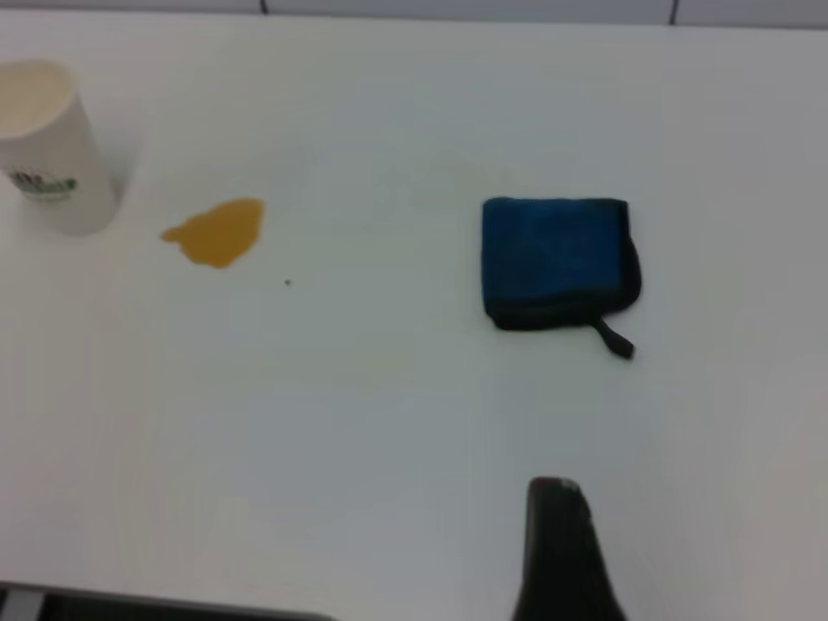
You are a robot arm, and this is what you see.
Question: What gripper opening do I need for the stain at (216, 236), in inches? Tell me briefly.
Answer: The stain at (216, 236) is roughly 2.7 inches across.

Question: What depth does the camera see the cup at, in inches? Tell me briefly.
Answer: From where the picture was taken, the cup is about 22.6 inches away.

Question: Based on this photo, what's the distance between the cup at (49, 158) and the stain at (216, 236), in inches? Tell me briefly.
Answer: The distance separating the cup at (49, 158) and the stain at (216, 236) is roughly 5.2 inches.

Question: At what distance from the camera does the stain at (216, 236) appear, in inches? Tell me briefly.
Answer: The stain at (216, 236) appears at a camera distance of 25.2 inches.

